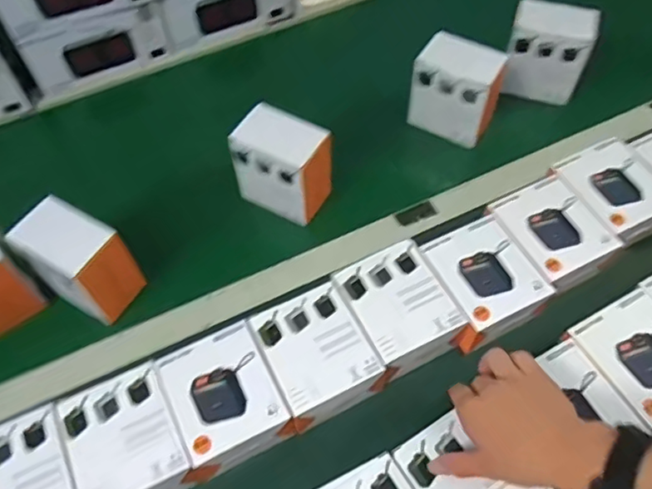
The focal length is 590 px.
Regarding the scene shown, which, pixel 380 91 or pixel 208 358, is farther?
pixel 380 91

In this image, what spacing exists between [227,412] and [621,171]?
0.505 metres

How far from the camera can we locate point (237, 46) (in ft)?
2.976

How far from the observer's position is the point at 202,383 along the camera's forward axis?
0.559 metres

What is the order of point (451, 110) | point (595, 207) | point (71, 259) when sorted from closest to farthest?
point (71, 259) → point (595, 207) → point (451, 110)

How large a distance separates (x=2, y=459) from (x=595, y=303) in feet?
2.056

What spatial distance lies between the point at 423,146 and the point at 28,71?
57.8cm

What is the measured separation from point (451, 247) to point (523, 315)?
106mm

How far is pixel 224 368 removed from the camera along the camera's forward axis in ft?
1.855

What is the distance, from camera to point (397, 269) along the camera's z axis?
0.617m

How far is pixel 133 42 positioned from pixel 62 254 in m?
0.379

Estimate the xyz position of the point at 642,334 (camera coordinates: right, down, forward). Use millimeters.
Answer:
(304, 87, 567)

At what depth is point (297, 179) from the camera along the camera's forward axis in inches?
26.23

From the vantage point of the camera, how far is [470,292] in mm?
598

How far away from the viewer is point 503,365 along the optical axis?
514 mm

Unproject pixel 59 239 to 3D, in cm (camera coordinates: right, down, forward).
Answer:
(-26.8, -0.5, 59.3)

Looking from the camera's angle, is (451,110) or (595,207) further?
(451,110)

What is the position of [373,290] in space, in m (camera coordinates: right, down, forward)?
(0.049, 0.047, 0.605)

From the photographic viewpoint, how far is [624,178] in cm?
66.8

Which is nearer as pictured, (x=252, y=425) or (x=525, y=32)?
(x=252, y=425)

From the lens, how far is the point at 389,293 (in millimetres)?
602

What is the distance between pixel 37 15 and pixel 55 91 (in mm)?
117

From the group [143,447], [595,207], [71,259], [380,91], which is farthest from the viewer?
[380,91]
